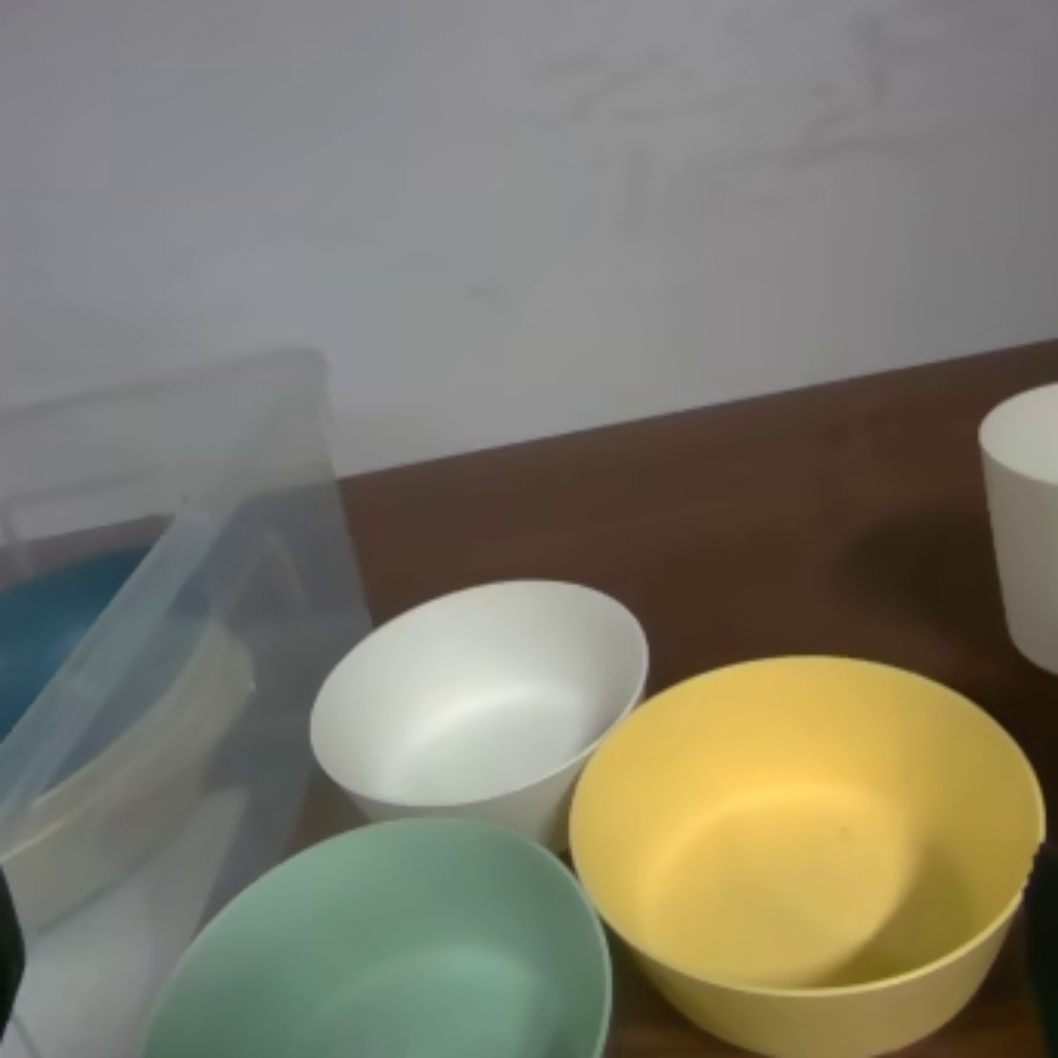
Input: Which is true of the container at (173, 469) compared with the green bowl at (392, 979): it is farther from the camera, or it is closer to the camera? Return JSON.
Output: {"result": "farther"}
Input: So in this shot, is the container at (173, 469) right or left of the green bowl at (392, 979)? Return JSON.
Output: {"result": "left"}
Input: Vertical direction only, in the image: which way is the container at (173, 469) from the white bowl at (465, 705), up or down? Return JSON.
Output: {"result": "up"}
